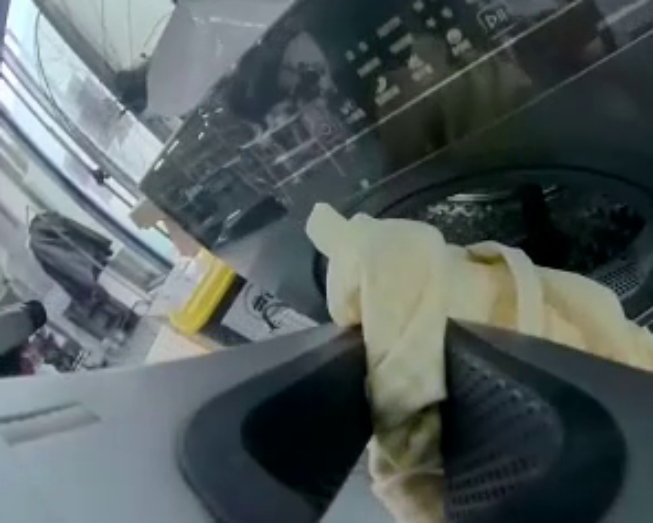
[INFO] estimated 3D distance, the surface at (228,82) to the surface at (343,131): 9.0cm.
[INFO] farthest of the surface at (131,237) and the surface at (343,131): The surface at (131,237).
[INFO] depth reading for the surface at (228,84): 21.6cm.
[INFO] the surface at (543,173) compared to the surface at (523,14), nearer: The surface at (523,14).
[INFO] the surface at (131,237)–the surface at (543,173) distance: 347.1cm.
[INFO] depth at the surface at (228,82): 21.5cm.
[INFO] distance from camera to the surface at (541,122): 16.8cm.
